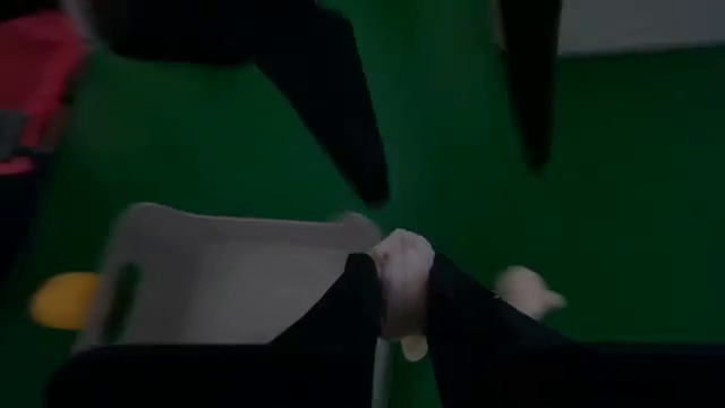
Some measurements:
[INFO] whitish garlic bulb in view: Yes.
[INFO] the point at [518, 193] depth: 0.26 meters.
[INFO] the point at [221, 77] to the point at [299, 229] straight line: 0.22 meters.
